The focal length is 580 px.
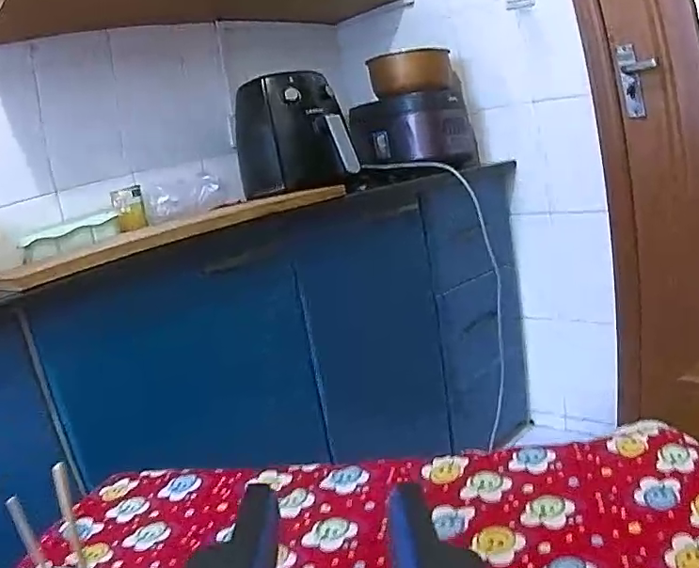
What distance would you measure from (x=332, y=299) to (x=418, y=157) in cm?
52.0

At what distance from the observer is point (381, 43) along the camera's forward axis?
1665 millimetres

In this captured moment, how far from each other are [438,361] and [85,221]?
0.846 metres

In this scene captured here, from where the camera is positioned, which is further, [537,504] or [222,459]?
[222,459]

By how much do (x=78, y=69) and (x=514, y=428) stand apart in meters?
1.512

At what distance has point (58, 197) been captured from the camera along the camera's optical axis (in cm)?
116.4

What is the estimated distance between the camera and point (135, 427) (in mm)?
787

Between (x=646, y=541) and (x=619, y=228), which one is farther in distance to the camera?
(x=619, y=228)

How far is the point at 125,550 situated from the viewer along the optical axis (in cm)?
40.8

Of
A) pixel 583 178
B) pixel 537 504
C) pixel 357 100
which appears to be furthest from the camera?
pixel 357 100

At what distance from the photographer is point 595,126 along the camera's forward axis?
1.313 meters

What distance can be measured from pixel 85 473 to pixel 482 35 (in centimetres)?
139.7

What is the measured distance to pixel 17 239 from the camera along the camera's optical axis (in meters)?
1.097

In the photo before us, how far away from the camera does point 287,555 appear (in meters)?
0.381

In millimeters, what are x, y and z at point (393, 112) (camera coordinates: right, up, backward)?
(112, 435, -1415)

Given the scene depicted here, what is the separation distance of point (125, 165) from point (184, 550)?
108.2 cm

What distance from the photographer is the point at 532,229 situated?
4.970ft

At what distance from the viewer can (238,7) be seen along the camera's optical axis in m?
1.348

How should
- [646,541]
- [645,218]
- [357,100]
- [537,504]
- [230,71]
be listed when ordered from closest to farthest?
[646,541]
[537,504]
[645,218]
[230,71]
[357,100]

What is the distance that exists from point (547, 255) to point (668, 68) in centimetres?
60.7

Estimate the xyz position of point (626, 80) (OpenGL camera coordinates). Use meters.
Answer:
(0.659, 0.504, -1.215)

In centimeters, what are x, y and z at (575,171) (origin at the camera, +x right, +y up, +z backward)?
(57.6, 29.8, -138.5)

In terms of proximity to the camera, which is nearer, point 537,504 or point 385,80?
point 537,504
